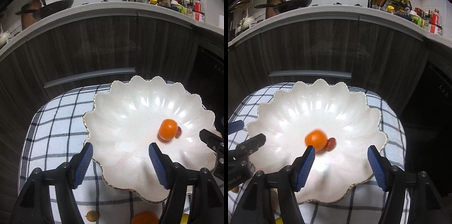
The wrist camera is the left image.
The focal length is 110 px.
lens-to-spot at [75, 178] distance ... 5.9 cm
foreground pick, the checked cloth near [60, 124] vs the spot at [66, 102] ... the checked cloth near [60, 124]
the spot at [190, 89] distance from lens ... 59.2 cm
the spot at [90, 151] distance from viewpoint ... 10.3 cm
which nearer the spot at [46, 61] vs the spot at [146, 180] ... the spot at [146, 180]
lens-to-spot at [164, 142] distance ... 20.4 cm
